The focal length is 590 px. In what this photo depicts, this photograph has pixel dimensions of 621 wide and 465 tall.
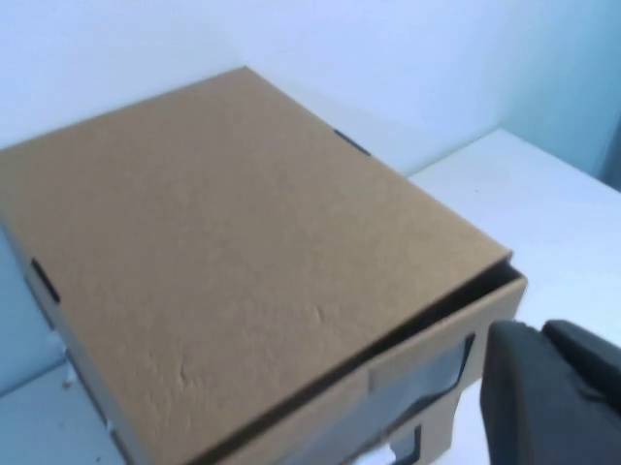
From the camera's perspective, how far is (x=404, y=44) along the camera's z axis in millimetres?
734

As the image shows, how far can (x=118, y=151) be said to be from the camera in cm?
50.8

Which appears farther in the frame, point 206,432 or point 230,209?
point 230,209

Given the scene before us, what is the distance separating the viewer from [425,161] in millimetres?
905

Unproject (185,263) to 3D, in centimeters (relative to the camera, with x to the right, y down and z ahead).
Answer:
(-8.2, 1.6, 40.8)

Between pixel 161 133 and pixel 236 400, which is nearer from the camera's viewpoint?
pixel 236 400

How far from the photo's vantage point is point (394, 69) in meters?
0.750

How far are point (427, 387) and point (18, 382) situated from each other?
450 millimetres

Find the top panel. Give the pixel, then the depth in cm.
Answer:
[223,252], 41.7 cm

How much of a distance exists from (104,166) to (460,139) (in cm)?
60.3

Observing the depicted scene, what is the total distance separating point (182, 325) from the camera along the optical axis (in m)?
0.369

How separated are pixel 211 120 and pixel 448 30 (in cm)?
38.9

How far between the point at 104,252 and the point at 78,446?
0.860ft

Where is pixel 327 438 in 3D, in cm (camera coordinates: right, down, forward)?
(1.5, 12.7, 37.9)

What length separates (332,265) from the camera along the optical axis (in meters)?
0.407

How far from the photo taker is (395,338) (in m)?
0.375

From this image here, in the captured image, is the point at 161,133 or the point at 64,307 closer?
the point at 64,307

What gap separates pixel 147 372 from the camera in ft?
1.134
